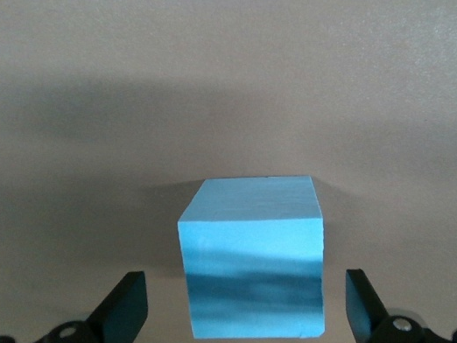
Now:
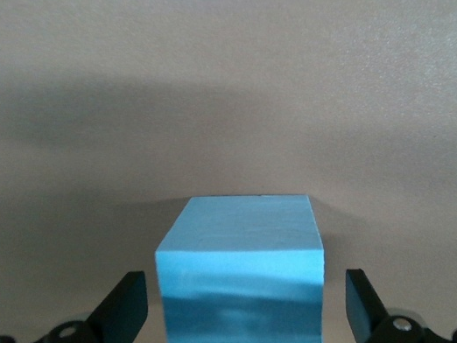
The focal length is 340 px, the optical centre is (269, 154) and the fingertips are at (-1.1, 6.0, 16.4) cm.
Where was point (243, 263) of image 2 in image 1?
[252, 231]
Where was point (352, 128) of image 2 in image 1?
[349, 114]
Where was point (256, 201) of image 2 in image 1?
[264, 181]
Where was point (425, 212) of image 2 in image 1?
[418, 189]
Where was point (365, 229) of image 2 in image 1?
[363, 206]
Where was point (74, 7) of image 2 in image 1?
[97, 10]
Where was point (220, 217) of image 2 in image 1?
[232, 194]
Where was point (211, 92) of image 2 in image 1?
[221, 84]
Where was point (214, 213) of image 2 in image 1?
[227, 192]
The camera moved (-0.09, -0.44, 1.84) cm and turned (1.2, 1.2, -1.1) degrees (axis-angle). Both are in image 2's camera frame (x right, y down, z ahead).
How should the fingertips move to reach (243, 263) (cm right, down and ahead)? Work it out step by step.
Same point in image 1: (252, 231)
Lens distortion: small
Without the rotation = (252, 231) rotated by (-1.2, -1.2, 1.1) degrees = (243, 238)
Disparity in y = 238 − 263 = -25 px
Pixels from centre = 238 − 154 = 84 px
Depth = (focal length × move down − pixels from centre × move ahead) / disparity = (340 × (-0.44) − 84 × 1.84) / (-25) = (-149.6 − 154.56) / (-25) = -304.16 / (-25) = 12.2 cm
Right of the camera = (x − centre x) × depth / focal length = (243 − 269) × 12.2 / 340 = -0.9 cm
Down from the camera = (y − centre y) × depth / focal length = (263 − 154) × 12.2 / 340 = 3.9 cm
Offset = (right, down, depth) − fingertips = (-0.9, 3.9, 12.2) − (-1.1, 6.0, 16.4) = (0.2, -2.1, -4.2) cm
Is that point where the fingertips would close? no
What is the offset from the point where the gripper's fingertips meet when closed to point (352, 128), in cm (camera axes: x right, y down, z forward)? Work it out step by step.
Same point in image 1: (349, 114)
Lens distortion: small
Without the rotation = (349, 114) rotated by (-1.2, -1.2, 1.1) degrees = (342, 123)
Disparity in x = 342 − 352 = -10 px
Pixels from centre = 342 − 269 = 73 px
Depth = (focal length × move right − pixels from centre × move ahead) / disparity = (340 × (-0.09) − 73 × 1.84) / (-10) = (-30.6 − 134.32) / (-10) = -164.92 / (-10) = 16.5 cm
Right of the camera = (x − centre x) × depth / focal length = (352 − 269) × 16.5 / 340 = 4.0 cm
Down from the camera = (y − centre y) × depth / focal length = (128 − 154) × 16.5 / 340 = -1.3 cm
Offset = (right, down, depth) − fingertips = (4.0, -1.3, 16.5) − (-1.1, 6.0, 16.4) = (5.1, -7.3, 0.1) cm
Is that point where the fingertips would close? no
